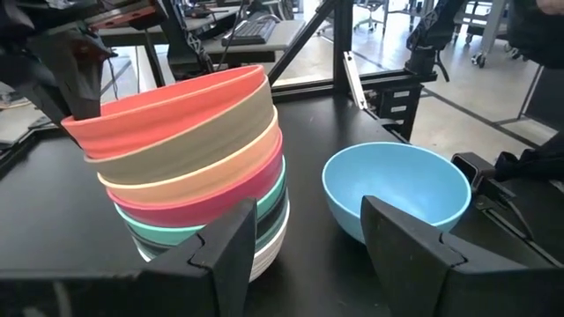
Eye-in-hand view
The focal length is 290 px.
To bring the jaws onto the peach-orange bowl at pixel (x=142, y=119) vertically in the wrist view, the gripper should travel 0.9 inches up.
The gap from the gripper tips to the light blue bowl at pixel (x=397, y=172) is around 11.3 inches.
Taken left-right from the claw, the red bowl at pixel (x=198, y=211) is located 2.7 inches left.
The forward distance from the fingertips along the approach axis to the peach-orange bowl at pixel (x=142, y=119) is 2.6 inches.
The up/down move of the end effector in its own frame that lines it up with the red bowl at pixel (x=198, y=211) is 1.6 inches down.
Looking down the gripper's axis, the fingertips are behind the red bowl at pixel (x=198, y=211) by 2.8 inches.
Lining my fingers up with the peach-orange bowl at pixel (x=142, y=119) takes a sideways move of 3.6 inches left.
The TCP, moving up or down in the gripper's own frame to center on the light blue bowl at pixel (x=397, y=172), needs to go 3.2 inches down.
